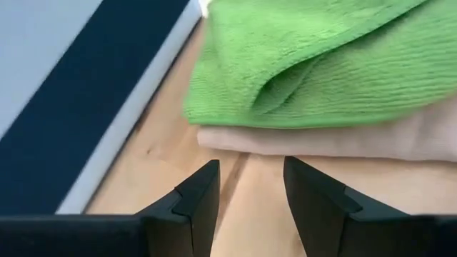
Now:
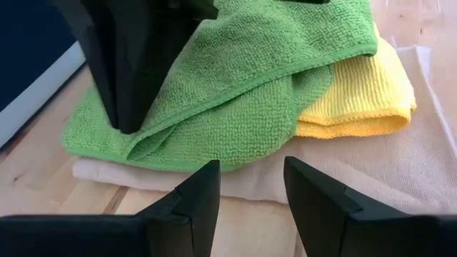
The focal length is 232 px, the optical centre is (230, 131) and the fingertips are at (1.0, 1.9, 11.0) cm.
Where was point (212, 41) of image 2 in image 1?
out of view
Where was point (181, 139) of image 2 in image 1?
[314, 89]
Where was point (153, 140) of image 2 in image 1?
[275, 92]
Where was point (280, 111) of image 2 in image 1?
out of view
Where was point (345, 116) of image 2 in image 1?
out of view
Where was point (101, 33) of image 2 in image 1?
out of view
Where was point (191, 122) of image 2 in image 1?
[328, 66]
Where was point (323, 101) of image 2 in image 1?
out of view
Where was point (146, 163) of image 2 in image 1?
[268, 123]
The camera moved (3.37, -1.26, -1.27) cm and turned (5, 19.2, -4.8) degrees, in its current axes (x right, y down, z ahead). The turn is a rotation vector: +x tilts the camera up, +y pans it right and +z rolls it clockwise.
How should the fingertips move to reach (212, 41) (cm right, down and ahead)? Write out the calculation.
In image 1: out of view, so can't triangulate
Depth ≈ 13.5 cm
Right of the camera = (x - centre x) · depth / focal length = (212 - 230) · 13.5 / 232 = -1.0 cm
Down from the camera = (y - centre y) · depth / focal length = (41 - 131) · 13.5 / 232 = -5.2 cm
Offset = (right, down, depth) - fingertips = (-1.0, -5.2, 13.5) - (1.0, 1.9, 11.0) = (-2.0, -7.1, 2.5) cm
Is that point where the fingertips would close? no
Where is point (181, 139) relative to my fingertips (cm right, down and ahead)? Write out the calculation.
In image 1: (314, 89)
Lens distortion: small
Without the rotation = (314, 89) rotated by (-5, -19.2, 4.8) degrees = (235, 115)
Shift in x = 235 - 181 = 54 px
Pixels from centre = 235 - 230 = 5 px
Depth = (focal length · move right - pixels from centre · move ahead) / shift = (232 · 3.37 - 5 · (-1.27)) / 54 = (781.84 - (-6.35)) / 54 = 788.19 / 54 = 14.6 cm
Right of the camera = (x - centre x) · depth / focal length = (181 - 230) · 14.6 / 232 = -3.1 cm
Down from the camera = (y - centre y) · depth / focal length = (139 - 131) · 14.6 / 232 = 0.5 cm
Offset = (right, down, depth) - fingertips = (-3.1, 0.5, 14.6) - (1.0, 1.9, 11.0) = (-4.1, -1.4, 3.6) cm
Is that point where the fingertips would close? no
